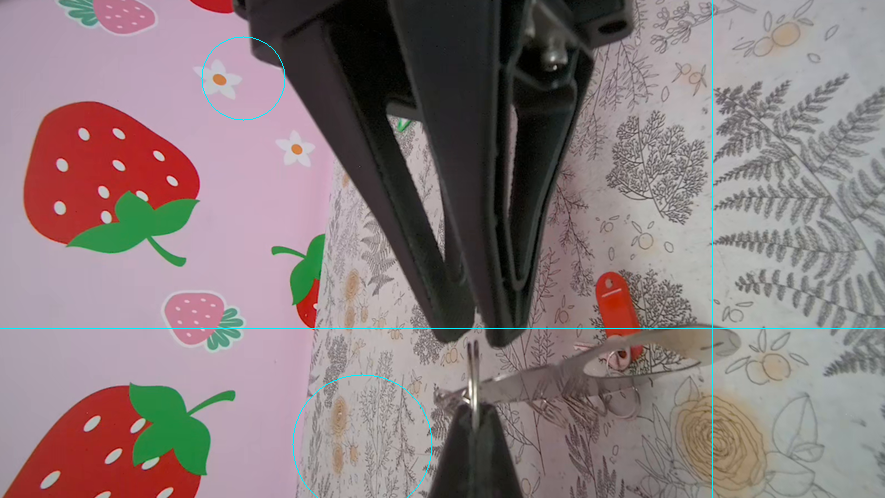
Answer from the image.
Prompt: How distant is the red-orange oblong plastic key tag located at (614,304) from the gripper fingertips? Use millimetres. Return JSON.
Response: {"estimate_mm": 156}

